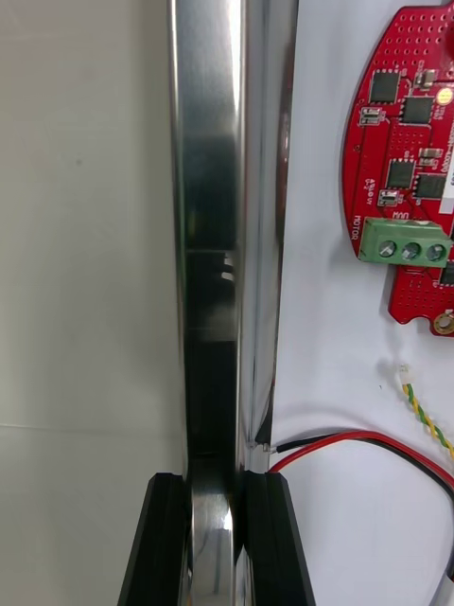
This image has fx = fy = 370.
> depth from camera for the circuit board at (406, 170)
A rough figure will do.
roughly 4 inches
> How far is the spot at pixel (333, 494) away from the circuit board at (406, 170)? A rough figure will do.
roughly 4 inches
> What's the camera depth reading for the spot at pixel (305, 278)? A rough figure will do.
roughly 4 inches
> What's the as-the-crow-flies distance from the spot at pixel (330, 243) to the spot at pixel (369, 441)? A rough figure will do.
roughly 3 inches
